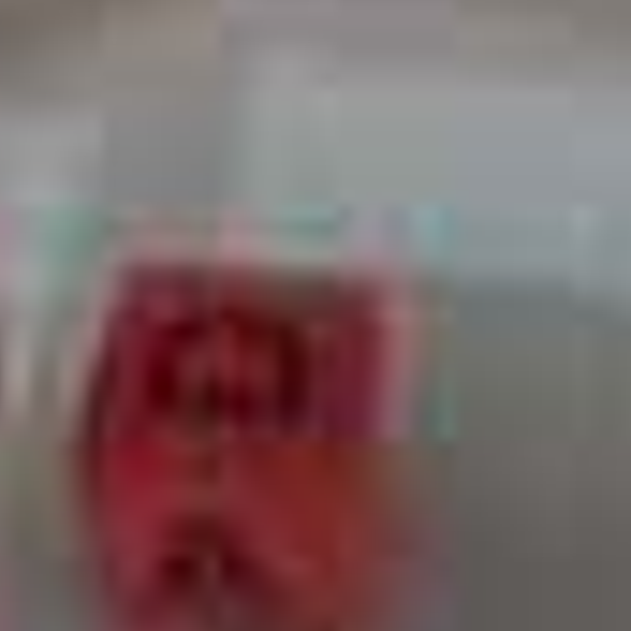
<question>Guess how far the point at (403, 139) is from the lens. Give it in cm.</question>
<answer>The depth is 26 cm.</answer>
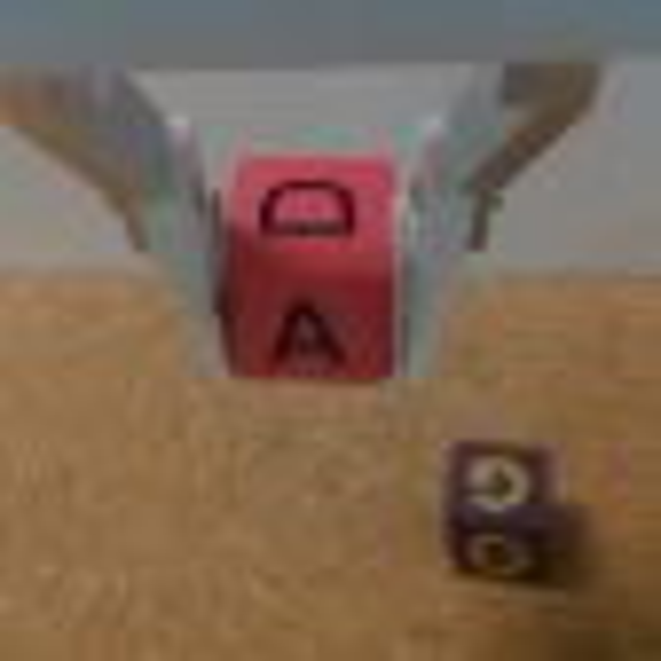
<question>Guess how far the point at (373, 617) is from the lens. Give it in cm.</question>
<answer>The depth is 28 cm.</answer>
